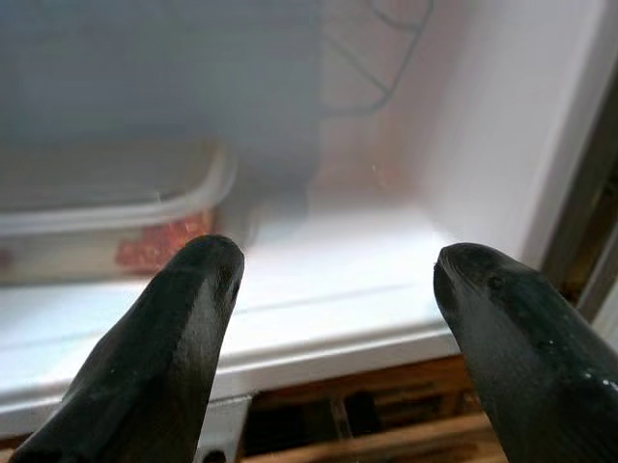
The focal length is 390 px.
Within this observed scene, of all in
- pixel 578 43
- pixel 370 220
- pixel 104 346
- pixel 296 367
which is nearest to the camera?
pixel 104 346

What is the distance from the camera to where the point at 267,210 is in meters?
0.34

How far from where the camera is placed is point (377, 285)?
24.3 cm

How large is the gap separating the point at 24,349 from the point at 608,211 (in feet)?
1.02

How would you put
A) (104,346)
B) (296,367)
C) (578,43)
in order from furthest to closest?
(296,367) → (578,43) → (104,346)

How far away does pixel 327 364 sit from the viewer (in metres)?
0.24

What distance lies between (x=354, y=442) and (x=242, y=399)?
0.229 ft

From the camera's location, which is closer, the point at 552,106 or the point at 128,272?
the point at 552,106

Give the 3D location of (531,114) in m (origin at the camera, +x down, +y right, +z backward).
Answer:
(-0.053, 0.105, -0.179)

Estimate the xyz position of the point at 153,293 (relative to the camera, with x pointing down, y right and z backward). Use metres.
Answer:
(0.012, -0.028, -0.069)

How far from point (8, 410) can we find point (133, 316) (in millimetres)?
201

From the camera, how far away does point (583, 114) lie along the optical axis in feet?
0.52

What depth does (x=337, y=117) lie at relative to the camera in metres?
0.37

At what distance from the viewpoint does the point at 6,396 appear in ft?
0.66

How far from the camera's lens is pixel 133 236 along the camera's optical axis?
249 mm

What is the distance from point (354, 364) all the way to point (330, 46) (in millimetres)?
263

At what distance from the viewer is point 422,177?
0.29 m

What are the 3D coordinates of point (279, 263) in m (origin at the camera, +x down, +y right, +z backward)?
(0.026, -0.020, -0.271)

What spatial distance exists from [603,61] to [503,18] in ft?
0.19

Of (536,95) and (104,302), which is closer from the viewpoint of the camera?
(536,95)

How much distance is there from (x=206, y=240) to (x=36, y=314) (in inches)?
8.67

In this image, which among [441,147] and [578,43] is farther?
[441,147]

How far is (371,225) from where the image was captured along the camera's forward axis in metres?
0.31
